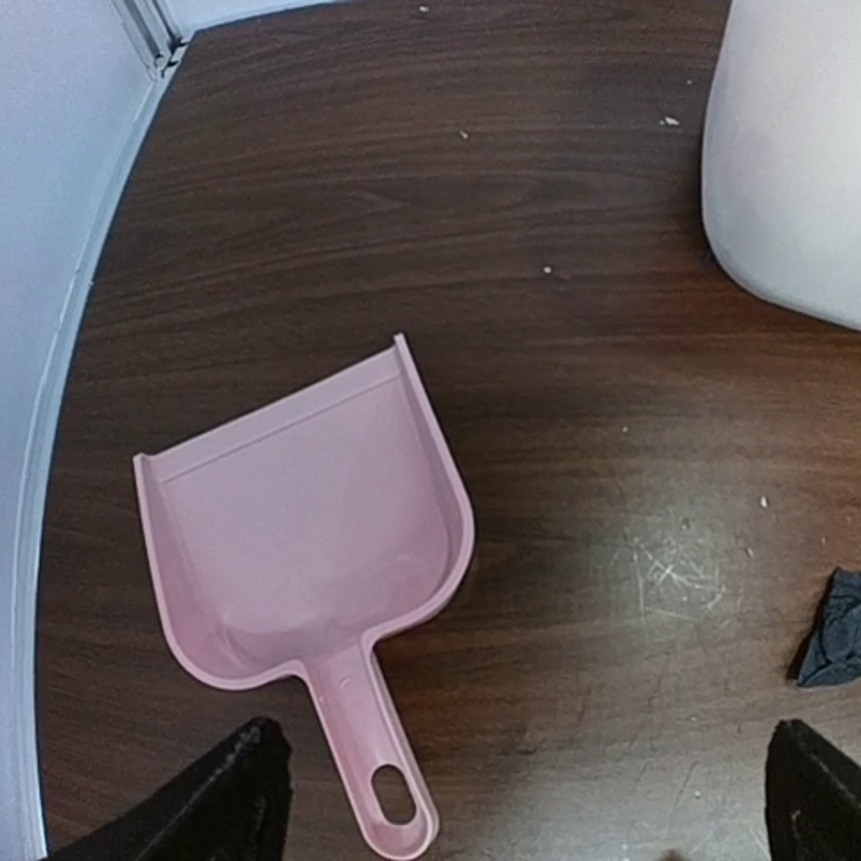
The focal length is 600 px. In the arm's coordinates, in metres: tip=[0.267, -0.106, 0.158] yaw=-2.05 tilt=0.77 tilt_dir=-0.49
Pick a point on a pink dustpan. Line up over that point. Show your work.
Pink dustpan: pixel (309, 528)
Going straight down, the gripper lands at: (525, 699)
Offset right in the image ~ -0.095 m
Offset up in the image ~ 0.070 m
Image right, in the arm's axes = (cos(yaw), sin(yaw)) = (cos(-2.05), sin(-2.05)) = (-0.461, -0.887)
Image up, in the arm's axes = (-sin(yaw), cos(yaw)) = (0.887, -0.461)
Move = offset right * image right + offset up * image up = -0.095 * (-0.461, -0.887) + 0.070 * (0.887, -0.461) = (0.106, 0.052) m
Goal = tip + move = (0.267, -0.106) + (0.106, 0.052) = (0.373, -0.054) m
Distance to move = sqrt(0.106**2 + 0.052**2) = 0.118 m
Already lined up (within 0.02 m)? 0.118 >= 0.02, so no
